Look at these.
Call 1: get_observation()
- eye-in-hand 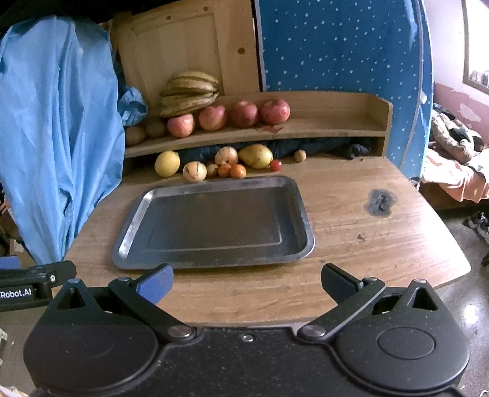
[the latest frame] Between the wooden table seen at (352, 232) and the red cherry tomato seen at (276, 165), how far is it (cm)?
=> about 21.6 centimeters
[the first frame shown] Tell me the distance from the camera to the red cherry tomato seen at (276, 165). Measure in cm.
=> about 46.9 centimeters
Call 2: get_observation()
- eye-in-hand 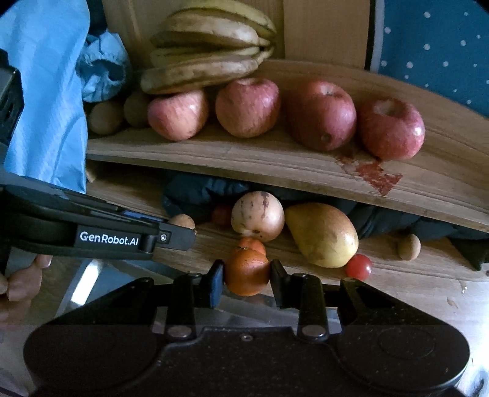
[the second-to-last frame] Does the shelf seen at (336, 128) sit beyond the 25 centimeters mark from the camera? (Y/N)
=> Y
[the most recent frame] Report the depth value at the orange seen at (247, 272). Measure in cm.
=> about 13.1 centimeters
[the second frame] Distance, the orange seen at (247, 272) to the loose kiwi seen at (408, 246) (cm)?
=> about 17.1 centimeters
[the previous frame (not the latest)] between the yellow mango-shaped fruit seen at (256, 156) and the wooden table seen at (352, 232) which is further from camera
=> the yellow mango-shaped fruit
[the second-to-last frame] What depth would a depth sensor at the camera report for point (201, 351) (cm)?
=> about 4.8 centimeters
